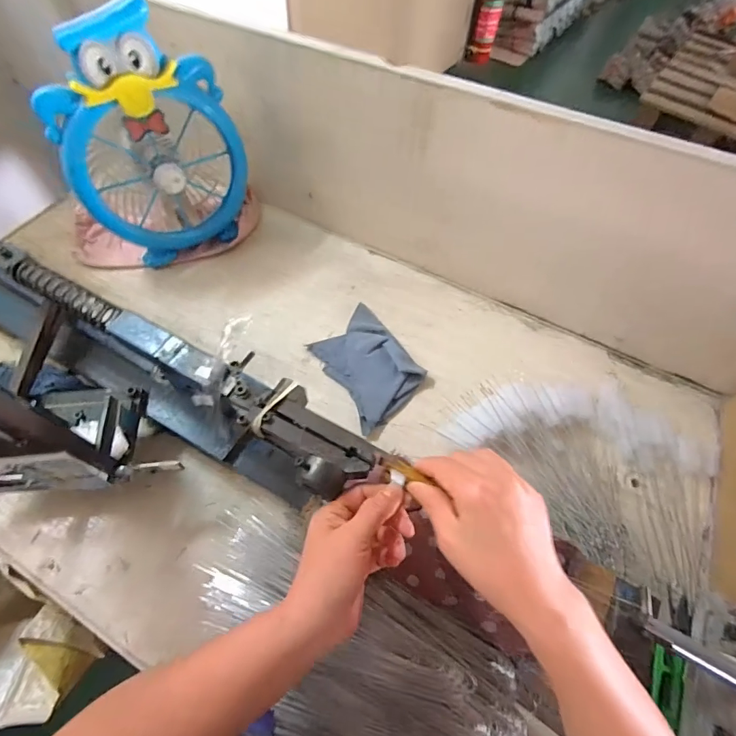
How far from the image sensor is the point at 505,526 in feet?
0.86

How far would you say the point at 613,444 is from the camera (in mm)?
518

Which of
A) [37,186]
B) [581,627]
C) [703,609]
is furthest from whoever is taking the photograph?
[37,186]

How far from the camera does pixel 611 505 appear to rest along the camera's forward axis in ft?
1.59

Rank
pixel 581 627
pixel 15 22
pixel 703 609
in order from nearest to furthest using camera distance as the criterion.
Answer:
pixel 581 627, pixel 703 609, pixel 15 22

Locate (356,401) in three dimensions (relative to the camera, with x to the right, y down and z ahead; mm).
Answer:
(-15, 44, 539)

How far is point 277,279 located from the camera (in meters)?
0.66

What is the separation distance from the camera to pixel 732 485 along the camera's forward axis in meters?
0.47

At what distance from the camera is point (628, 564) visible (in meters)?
0.45

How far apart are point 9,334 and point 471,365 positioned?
2.160ft

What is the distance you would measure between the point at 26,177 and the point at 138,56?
0.78m

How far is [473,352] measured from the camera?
592mm

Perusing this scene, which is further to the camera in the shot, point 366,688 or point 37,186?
point 37,186

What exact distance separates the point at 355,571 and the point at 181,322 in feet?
1.52

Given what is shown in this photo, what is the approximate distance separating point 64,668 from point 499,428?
590mm

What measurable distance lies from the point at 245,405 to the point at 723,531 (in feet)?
1.71

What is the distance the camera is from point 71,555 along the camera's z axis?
1.498 feet

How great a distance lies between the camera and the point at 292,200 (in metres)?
0.70

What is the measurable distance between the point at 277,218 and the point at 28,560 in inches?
22.75

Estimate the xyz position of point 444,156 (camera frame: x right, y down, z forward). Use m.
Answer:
(0.096, -0.267, 0.517)

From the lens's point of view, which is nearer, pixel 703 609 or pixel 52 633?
pixel 703 609

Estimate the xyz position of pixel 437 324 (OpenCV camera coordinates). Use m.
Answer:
(0.103, -0.066, 0.615)

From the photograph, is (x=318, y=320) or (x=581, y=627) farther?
(x=318, y=320)
